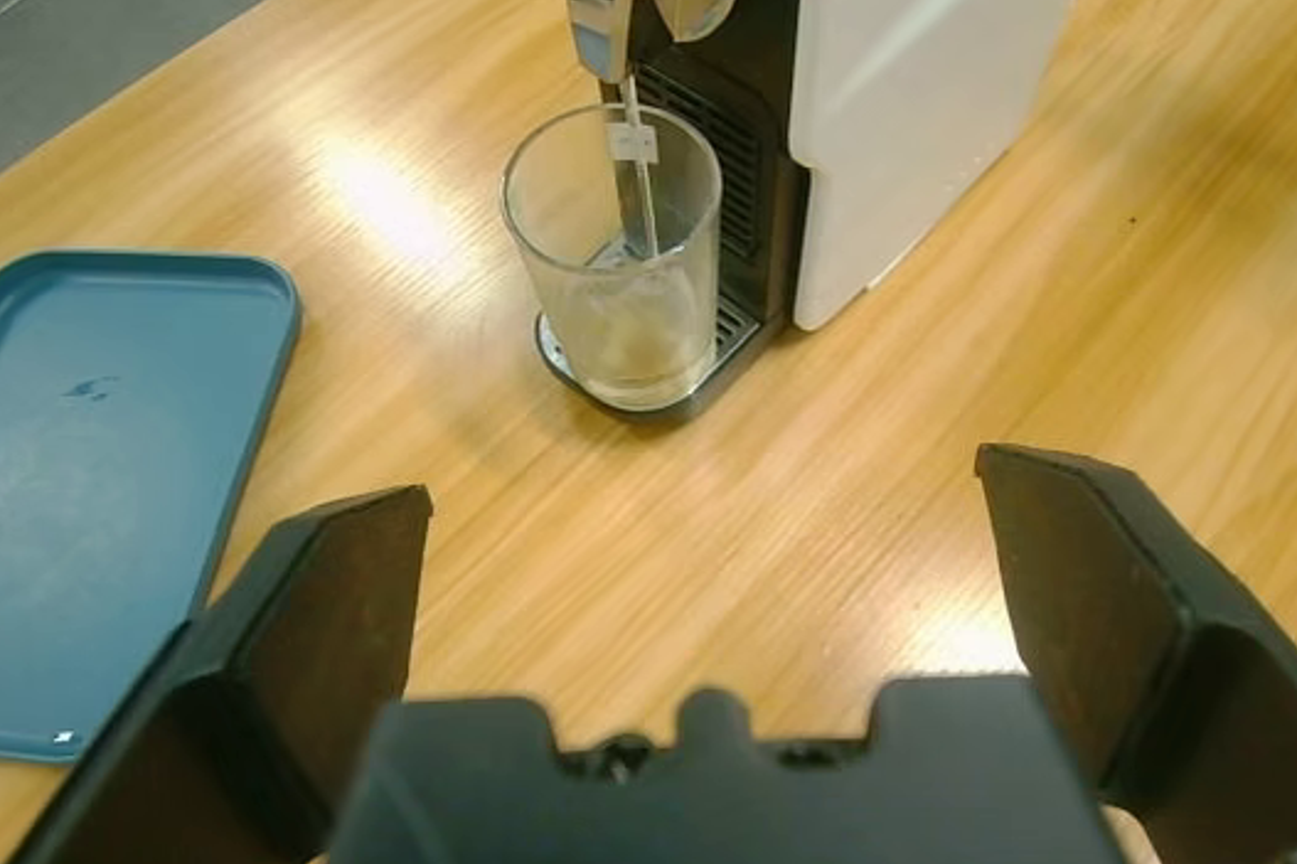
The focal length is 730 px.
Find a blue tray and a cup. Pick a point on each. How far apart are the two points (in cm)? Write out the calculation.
Blue tray: pixel (79, 436), depth ~ 33.0 cm
Cup: pixel (631, 308), depth ~ 24.8 cm
Offset in the image plane ~ 26.1 cm
Depth offset = 33.0 - 24.8 = 8.2 cm
Total distance = sqrt(offset in the image plane**2 + depth offset**2) = sqrt(26.1**2 + 8.2**2) = 27.4 cm
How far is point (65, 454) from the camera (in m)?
0.328
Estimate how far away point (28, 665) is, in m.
0.292
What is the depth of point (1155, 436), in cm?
31.9
